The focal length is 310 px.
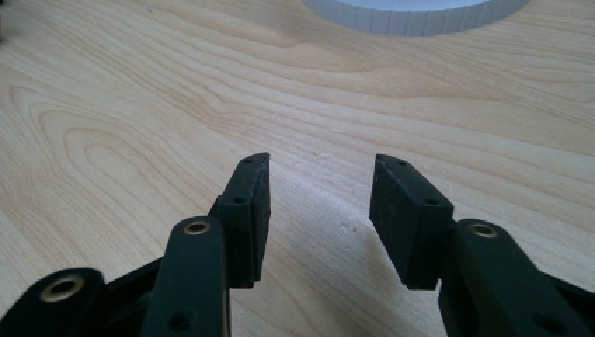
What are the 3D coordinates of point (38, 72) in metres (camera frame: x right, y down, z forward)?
(-0.176, -0.065, 0.207)

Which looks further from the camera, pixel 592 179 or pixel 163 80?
pixel 163 80

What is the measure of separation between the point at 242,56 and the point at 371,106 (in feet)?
0.288

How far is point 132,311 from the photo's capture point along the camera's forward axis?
0.198 feet

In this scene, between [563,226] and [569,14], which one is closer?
[563,226]

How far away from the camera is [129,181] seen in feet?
0.475

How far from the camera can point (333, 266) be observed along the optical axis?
0.112 meters

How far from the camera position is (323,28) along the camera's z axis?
0.194 m

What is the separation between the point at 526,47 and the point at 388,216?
147 millimetres

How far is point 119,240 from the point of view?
12.8cm

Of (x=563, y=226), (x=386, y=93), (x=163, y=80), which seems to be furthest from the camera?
(x=163, y=80)

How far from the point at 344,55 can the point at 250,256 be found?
0.139 meters

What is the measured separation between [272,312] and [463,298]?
0.065 meters

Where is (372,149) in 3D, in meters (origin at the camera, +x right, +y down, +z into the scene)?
(0.034, -0.008, 0.138)

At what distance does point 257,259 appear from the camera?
7.8 centimetres

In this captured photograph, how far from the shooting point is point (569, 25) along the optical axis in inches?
6.65

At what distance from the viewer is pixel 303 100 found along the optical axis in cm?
16.1

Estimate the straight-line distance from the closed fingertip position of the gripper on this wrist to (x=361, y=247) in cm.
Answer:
2.8

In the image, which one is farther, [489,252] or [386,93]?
[386,93]

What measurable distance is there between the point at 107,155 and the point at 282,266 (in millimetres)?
110

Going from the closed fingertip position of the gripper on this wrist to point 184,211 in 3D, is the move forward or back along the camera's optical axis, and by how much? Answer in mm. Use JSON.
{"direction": "forward", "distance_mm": 20}

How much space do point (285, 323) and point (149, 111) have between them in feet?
0.440

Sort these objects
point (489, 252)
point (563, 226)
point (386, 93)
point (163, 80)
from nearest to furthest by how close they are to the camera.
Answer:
point (489, 252) → point (563, 226) → point (386, 93) → point (163, 80)

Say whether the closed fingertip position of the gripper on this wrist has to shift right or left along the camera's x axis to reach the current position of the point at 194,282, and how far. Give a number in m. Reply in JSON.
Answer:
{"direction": "left", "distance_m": 0.027}

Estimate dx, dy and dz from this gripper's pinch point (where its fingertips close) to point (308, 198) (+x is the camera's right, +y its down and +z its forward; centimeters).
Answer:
(-0.4, 0.6, 1.6)

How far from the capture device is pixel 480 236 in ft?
0.215

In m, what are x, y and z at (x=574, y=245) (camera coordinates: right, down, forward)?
(0.097, 0.027, 0.106)
